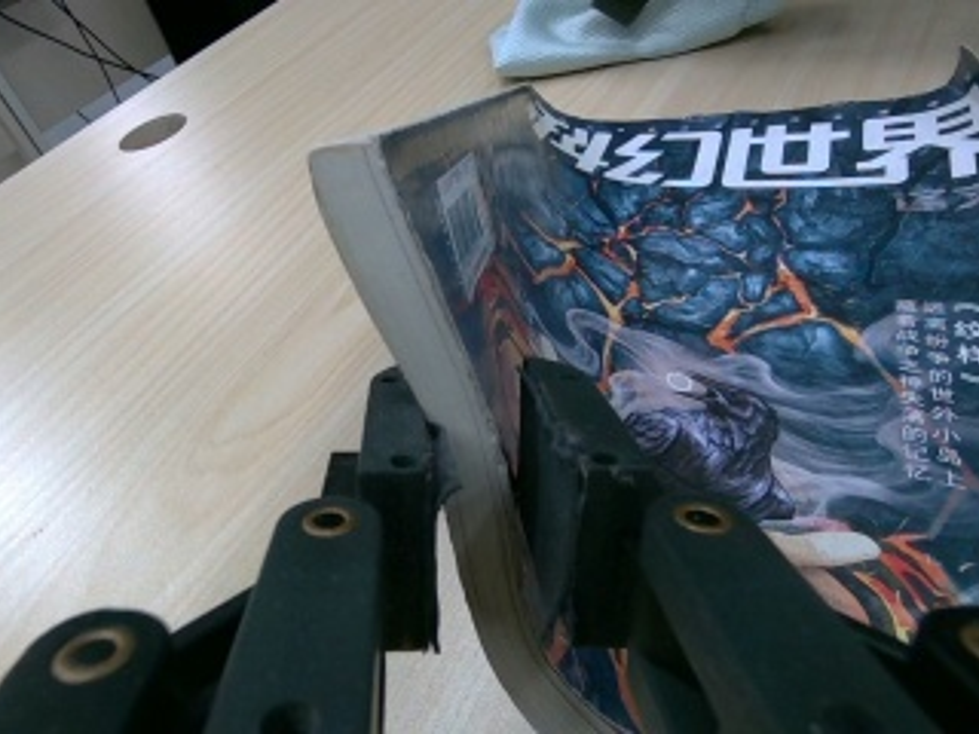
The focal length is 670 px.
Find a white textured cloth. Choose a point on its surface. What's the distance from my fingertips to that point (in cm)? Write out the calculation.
Where the fingertips would meet: at (478, 411), depth ≈ 11.4 cm
White textured cloth: at (558, 38), depth ≈ 36.3 cm
Ahead = object depth - fingertip depth = 36.3 - 11.4 = 24.9 cm
Right of the fingertips ≈ 6.5 cm
Down from the fingertips ≈ -18.8 cm
Total distance = √(ahead² + right² + down²) = √(24.9² + 6.5² + (-18.8)²) = 31.9 cm
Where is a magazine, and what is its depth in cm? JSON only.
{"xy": [781, 267], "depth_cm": 22.1}
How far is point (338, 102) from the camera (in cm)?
40.9
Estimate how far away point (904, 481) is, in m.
0.161
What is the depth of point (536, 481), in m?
0.090
